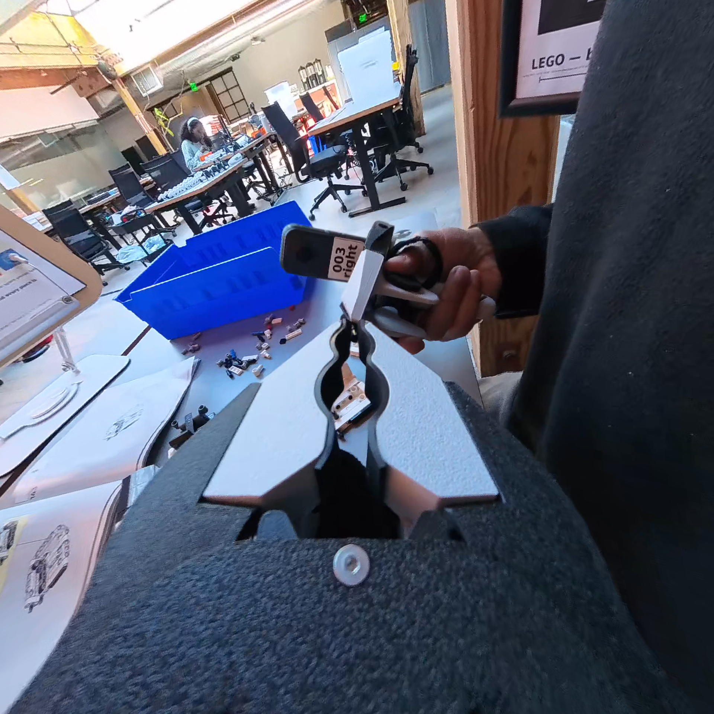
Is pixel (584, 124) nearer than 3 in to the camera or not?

No.

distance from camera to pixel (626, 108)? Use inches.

Roughly 5.4 in.

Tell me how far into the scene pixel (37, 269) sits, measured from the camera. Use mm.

Roughly 426 mm.

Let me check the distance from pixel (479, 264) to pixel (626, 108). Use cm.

Roughly 12.9 cm.

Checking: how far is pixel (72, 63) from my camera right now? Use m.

Roughly 4.954 m.

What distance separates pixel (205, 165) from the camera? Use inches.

Roughly 129.9 in.

